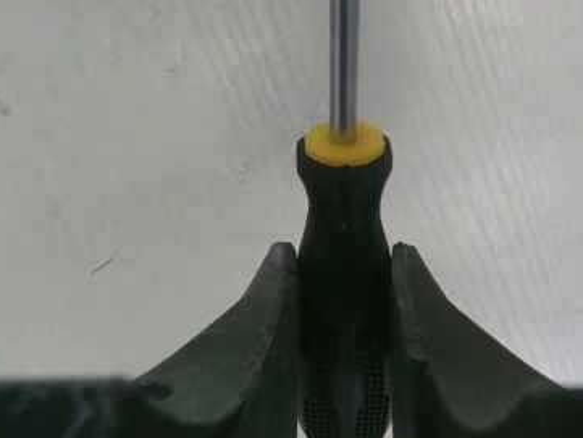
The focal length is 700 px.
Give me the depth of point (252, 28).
I'd say 8.6 inches.
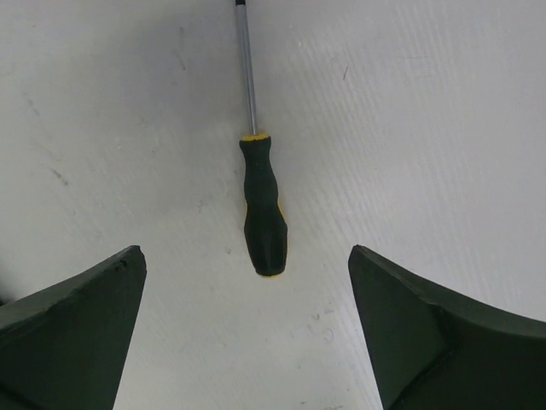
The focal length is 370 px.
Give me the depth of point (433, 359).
I'd say 3.3 inches.
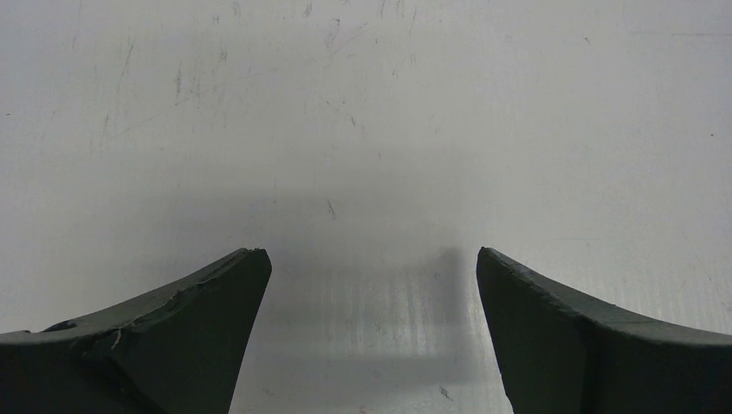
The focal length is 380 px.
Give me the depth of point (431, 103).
I'd say 7.5 inches.
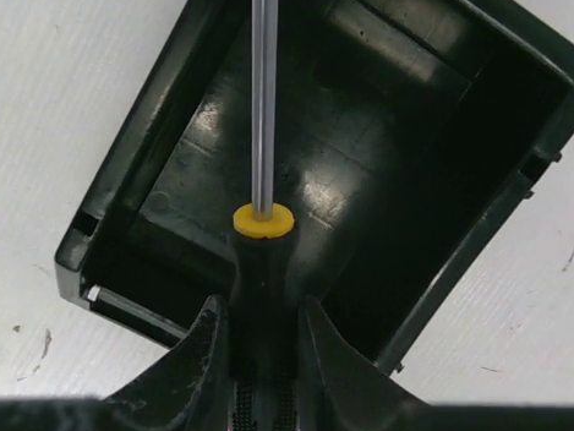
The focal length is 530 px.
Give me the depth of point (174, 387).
I'd say 3.2 inches.
